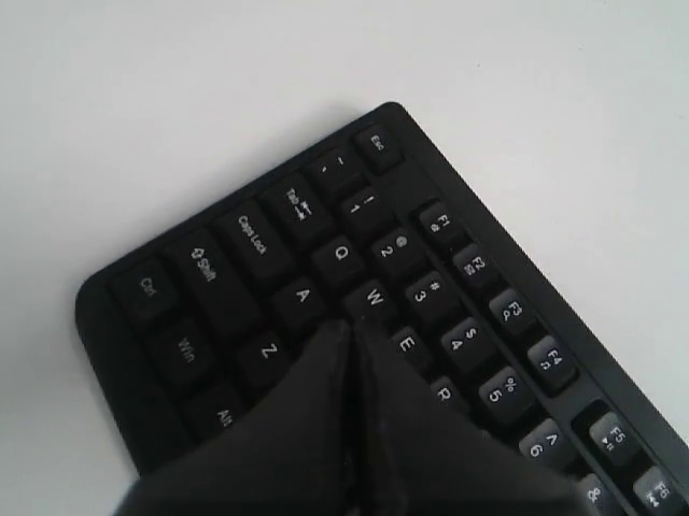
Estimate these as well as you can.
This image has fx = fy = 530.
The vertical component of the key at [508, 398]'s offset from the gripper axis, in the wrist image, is 3.3 centimeters down.
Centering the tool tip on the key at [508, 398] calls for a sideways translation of 5.1 centimeters to the right.
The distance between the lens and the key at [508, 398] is 16.8 centimeters.
